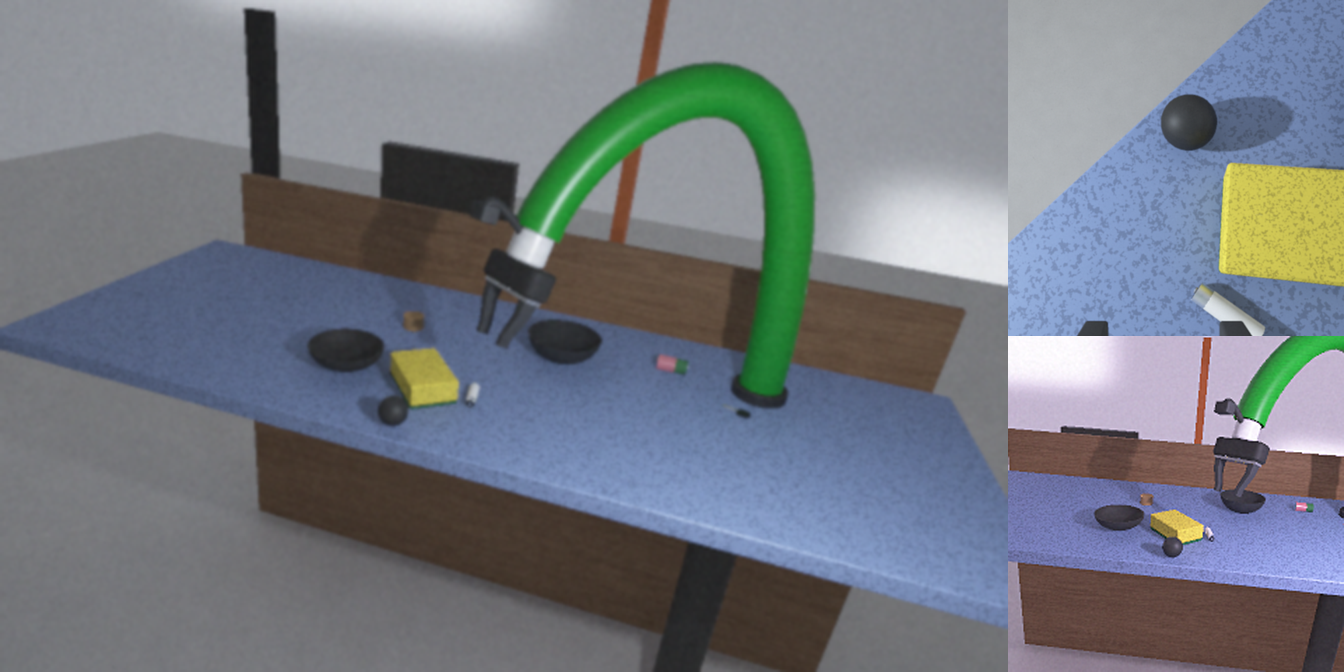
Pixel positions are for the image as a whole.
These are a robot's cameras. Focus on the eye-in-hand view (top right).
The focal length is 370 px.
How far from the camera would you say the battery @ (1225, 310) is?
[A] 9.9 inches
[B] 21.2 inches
[A] 9.9 inches
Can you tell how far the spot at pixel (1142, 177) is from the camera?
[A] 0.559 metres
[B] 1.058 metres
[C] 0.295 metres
[C] 0.295 metres
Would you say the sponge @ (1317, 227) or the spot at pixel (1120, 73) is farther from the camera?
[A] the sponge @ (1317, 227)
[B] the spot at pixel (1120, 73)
[B] the spot at pixel (1120, 73)
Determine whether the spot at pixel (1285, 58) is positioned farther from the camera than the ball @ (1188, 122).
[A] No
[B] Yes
[B] Yes
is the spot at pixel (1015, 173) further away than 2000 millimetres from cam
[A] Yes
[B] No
[B] No
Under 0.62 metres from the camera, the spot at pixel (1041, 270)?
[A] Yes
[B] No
[A] Yes
